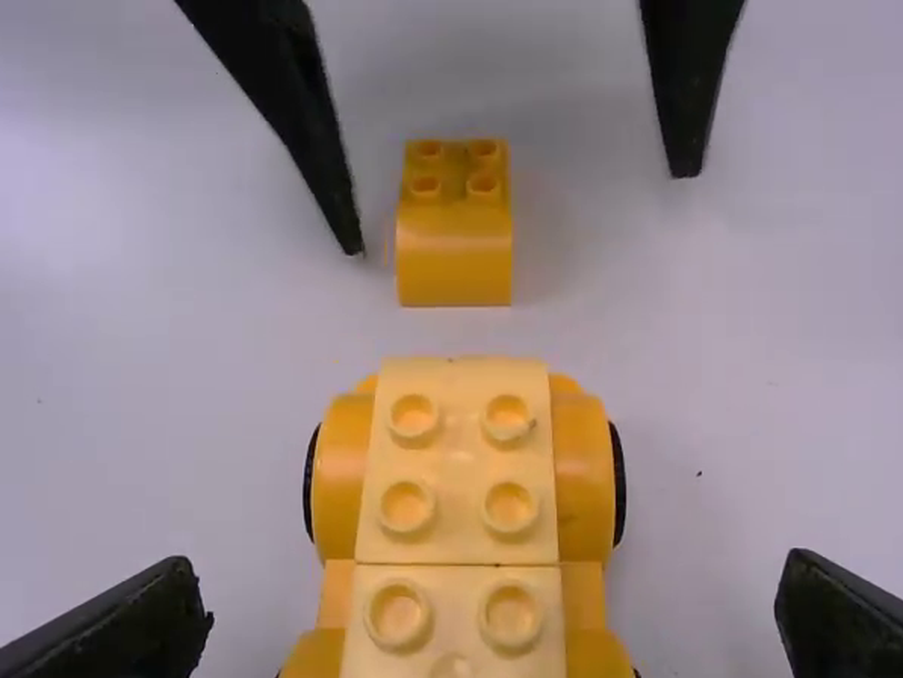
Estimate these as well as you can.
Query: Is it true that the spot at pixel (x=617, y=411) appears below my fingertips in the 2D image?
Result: no
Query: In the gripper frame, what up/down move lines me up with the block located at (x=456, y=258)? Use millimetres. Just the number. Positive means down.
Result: -30
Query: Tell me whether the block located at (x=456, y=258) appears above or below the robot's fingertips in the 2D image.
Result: above
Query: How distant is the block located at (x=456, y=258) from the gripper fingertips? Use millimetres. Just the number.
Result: 92
